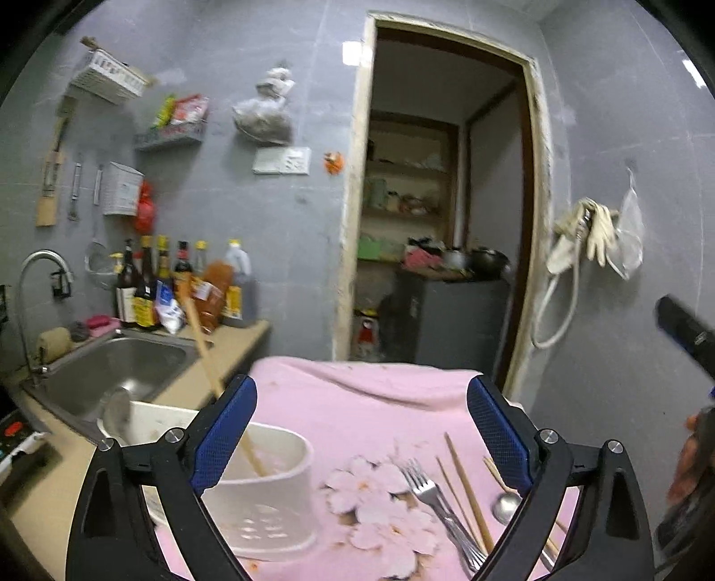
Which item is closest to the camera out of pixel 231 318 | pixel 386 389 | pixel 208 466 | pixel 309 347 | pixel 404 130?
pixel 208 466

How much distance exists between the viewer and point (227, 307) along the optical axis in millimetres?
722

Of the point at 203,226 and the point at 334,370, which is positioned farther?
the point at 203,226

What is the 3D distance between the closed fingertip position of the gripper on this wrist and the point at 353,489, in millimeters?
221

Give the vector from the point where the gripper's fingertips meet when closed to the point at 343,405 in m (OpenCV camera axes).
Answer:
(-0.025, 0.134, 0.297)

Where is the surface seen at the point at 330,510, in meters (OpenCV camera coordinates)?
(-0.031, 0.220, 0.227)

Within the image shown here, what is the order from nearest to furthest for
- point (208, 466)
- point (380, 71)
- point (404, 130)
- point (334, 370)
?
1. point (208, 466)
2. point (334, 370)
3. point (380, 71)
4. point (404, 130)

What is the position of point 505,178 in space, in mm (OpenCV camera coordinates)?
(842, -711, 1298)

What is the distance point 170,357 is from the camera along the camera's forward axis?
0.566 meters

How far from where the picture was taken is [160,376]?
0.572 metres

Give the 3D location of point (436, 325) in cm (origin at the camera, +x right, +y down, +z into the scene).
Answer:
(36.8, 11.0, 126.1)

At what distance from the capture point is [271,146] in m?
0.719

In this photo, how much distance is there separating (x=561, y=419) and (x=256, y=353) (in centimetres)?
114.9

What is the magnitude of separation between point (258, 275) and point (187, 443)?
80.0 centimetres

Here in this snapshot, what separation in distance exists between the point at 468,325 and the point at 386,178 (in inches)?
54.25

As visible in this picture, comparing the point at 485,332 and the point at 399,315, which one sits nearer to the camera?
the point at 485,332

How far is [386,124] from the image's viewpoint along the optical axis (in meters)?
1.890

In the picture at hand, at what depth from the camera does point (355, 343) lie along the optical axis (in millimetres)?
1905

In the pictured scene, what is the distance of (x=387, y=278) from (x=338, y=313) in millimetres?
1346

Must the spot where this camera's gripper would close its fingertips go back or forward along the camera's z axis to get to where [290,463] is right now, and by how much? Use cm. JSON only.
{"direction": "forward", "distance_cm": 5.3}

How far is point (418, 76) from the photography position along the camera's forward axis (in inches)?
58.21

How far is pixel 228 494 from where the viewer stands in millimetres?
131

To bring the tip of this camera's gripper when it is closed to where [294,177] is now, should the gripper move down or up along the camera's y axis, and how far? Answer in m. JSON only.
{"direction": "up", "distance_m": 0.410}

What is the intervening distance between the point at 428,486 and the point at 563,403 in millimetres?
864

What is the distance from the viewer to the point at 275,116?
0.631m

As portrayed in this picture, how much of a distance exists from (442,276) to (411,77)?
158.4cm
